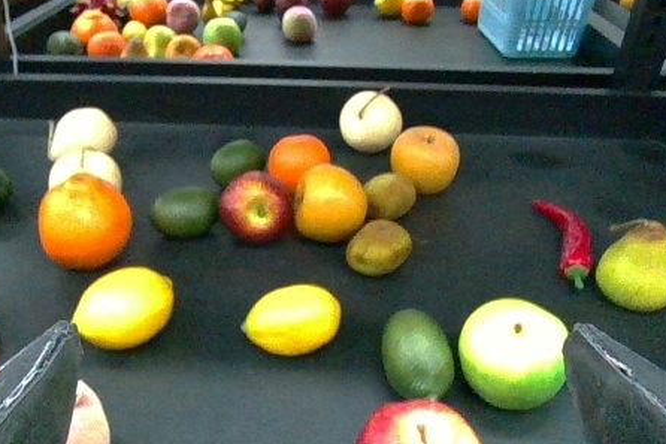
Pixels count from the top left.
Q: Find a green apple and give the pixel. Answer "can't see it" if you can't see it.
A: (511, 350)
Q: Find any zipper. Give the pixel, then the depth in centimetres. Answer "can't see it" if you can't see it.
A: can't see it
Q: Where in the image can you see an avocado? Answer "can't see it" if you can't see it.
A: (418, 350)
